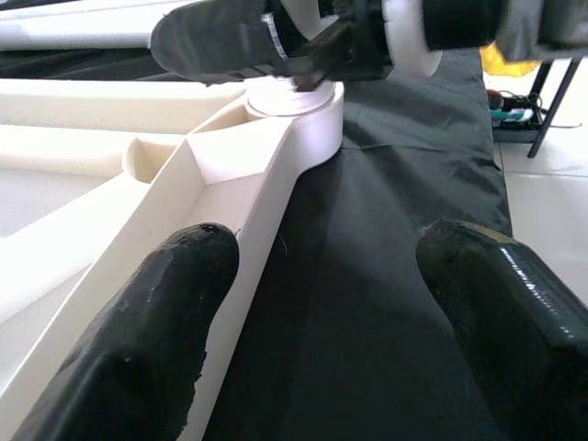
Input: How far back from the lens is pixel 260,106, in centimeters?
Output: 19.0 centimeters
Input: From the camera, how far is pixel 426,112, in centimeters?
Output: 24.1 centimeters
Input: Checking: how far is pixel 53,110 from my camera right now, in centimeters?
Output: 23.6 centimeters
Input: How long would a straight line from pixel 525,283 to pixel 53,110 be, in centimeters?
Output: 27.2 centimeters
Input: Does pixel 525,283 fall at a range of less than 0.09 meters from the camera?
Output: yes
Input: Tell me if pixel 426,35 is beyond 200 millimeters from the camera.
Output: no
